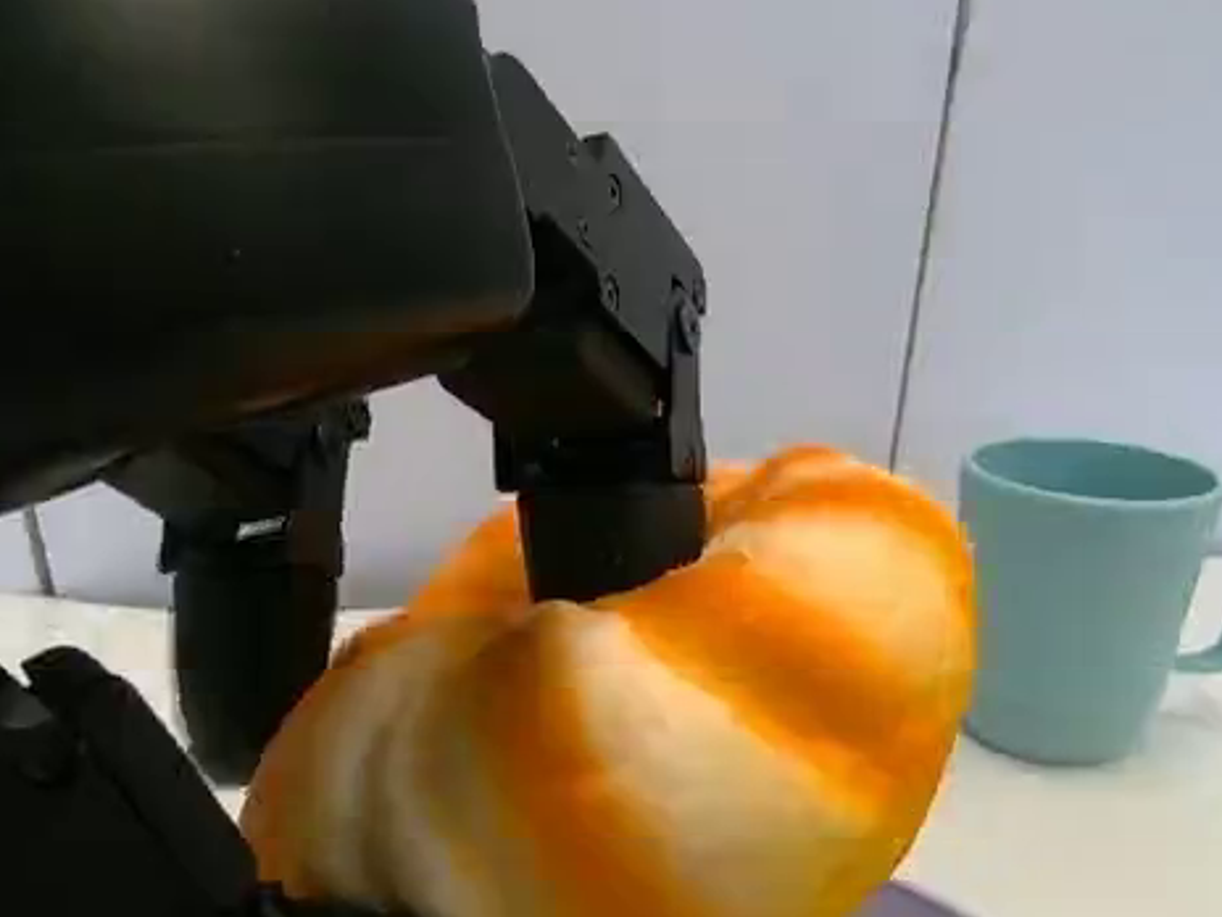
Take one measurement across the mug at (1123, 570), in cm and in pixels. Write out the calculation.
Physical span ~ 11.4 cm
Edges: (1123, 444), (1123, 757)
Span in the image = 757 - 444 = 313 px
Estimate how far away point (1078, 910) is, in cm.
29.3
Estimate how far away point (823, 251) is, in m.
0.444
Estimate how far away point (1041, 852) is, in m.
0.318
